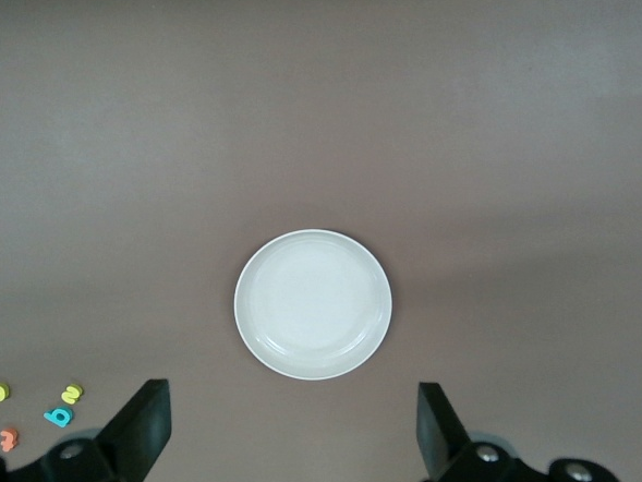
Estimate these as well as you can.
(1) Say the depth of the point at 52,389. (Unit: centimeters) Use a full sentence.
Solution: In camera coordinates, the point at 52,389 has a depth of 57.4 cm.
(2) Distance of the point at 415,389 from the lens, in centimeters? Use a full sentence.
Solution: The camera is separated from the point at 415,389 by 57.9 cm.
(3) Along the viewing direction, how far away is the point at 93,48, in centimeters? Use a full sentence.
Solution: The scene depth at the point at 93,48 is 49.5 cm.
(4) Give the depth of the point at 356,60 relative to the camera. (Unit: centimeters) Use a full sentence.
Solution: The z-distance from the camera to the point at 356,60 is 50.0 cm.
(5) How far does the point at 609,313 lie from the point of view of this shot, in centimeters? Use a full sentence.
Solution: Relative to the camera, the point at 609,313 sits at a depth of 56.2 cm.
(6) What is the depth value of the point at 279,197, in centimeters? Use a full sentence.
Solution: From the lens, the point at 279,197 is about 53.0 cm away.
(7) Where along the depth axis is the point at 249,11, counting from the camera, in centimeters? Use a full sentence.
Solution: The scene depth at the point at 249,11 is 48.9 cm.
